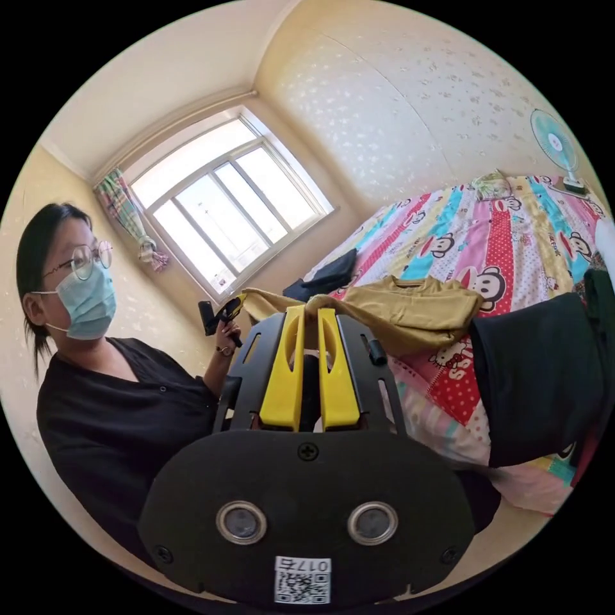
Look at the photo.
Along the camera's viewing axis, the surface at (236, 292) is one hundred eighty-nine centimetres out.
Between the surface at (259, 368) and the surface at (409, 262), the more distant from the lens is the surface at (409, 262).
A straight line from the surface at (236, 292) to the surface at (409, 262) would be one hundred seventy centimetres long.
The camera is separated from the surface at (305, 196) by two hundred seventeen centimetres.
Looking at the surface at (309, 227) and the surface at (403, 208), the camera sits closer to the surface at (403, 208).
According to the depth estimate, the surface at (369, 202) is one hundred ninety-six centimetres from the camera.
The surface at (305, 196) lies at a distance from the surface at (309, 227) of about fifty-eight centimetres.
